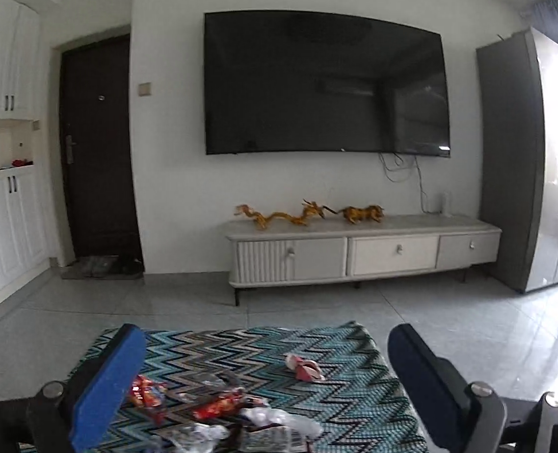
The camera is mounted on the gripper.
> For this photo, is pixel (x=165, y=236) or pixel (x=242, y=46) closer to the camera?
Pixel (x=242, y=46).
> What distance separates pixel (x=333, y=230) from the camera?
1.60 m.
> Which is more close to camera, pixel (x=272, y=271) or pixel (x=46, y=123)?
Pixel (x=272, y=271).
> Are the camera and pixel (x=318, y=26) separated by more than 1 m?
Yes.
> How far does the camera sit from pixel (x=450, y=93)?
1.72 m.
